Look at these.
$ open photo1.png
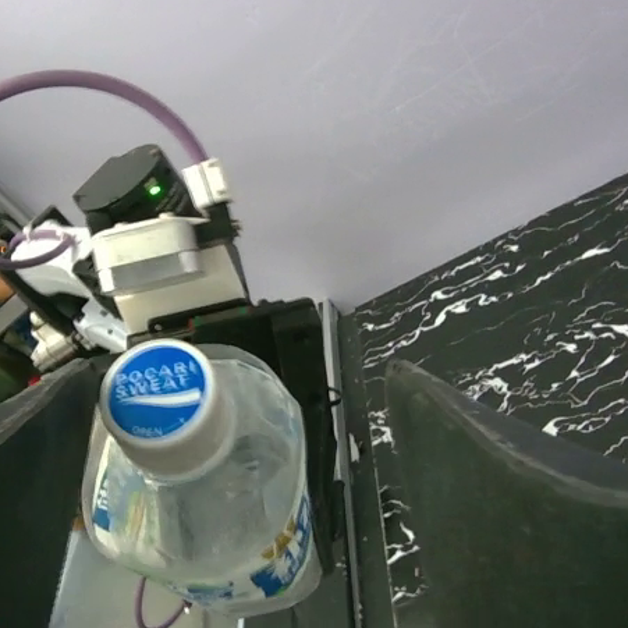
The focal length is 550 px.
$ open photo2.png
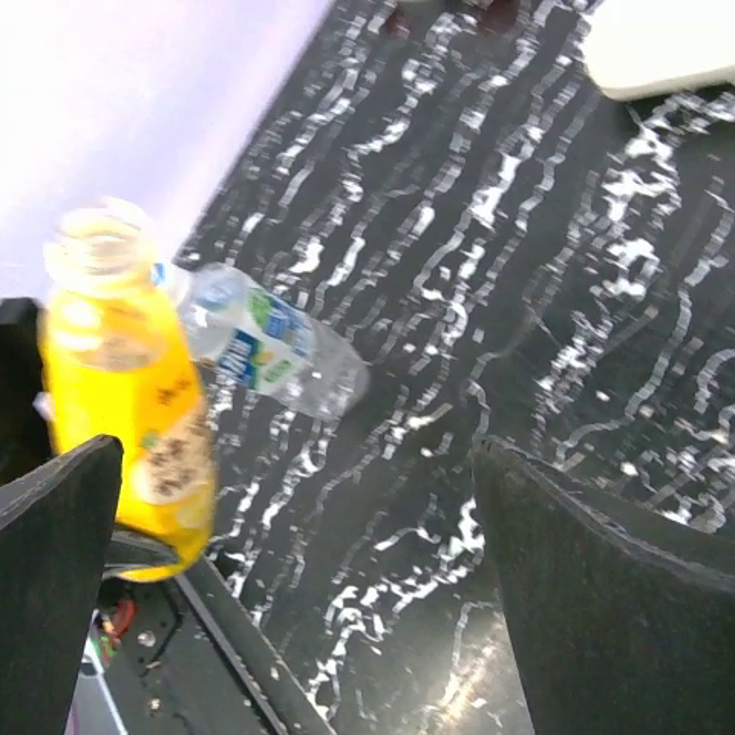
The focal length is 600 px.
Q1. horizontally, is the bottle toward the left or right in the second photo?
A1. Left.

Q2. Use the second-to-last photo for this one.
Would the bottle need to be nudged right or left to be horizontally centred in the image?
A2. Right.

